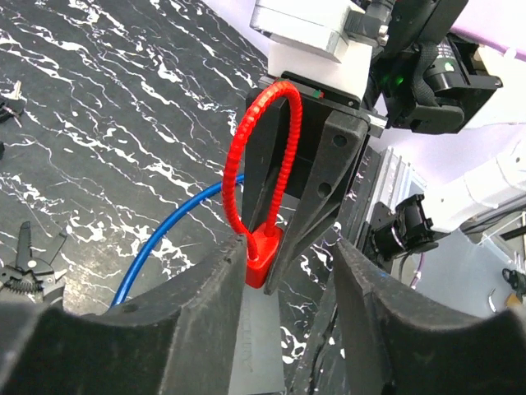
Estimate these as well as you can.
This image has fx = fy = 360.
How much lateral travel brings the tool tip in line with the pliers located at (27, 276)? Measure in m. Reply in plain English.
Should be 0.275 metres to the left.
How far forward until the jaws are level with the pliers located at (27, 276)? Measure in m. Reply in plain English.
The pliers located at (27, 276) is 0.092 metres ahead.
